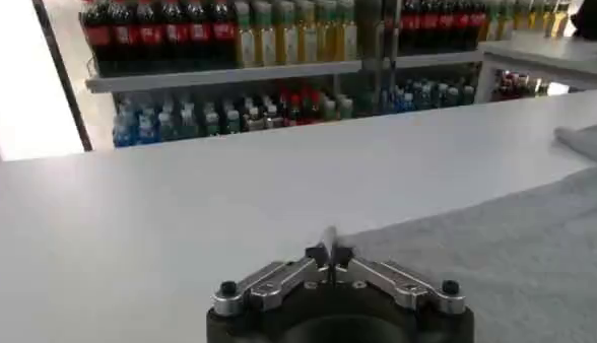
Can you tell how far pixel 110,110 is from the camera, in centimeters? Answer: 132.7
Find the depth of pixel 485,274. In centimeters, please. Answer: 20.6
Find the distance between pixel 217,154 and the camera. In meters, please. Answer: 0.362
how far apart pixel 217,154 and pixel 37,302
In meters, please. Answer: 0.201
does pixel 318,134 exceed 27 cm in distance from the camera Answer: yep
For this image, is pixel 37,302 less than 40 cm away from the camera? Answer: yep
